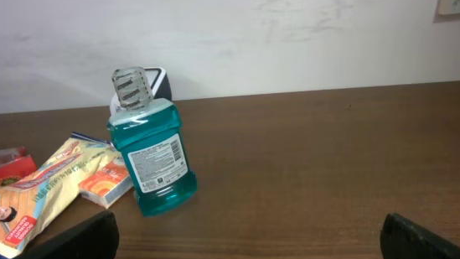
Question: Someone wants to drag the yellow snack bag at (x=22, y=205) to the bottle. Do they drag it right or left in the picture?
A) left
B) right
Answer: B) right

Question: If we drive the gripper forward 30 cm, do the fingertips go past the point where they'd be even with the bottle?
A) Yes
B) No
Answer: A) Yes

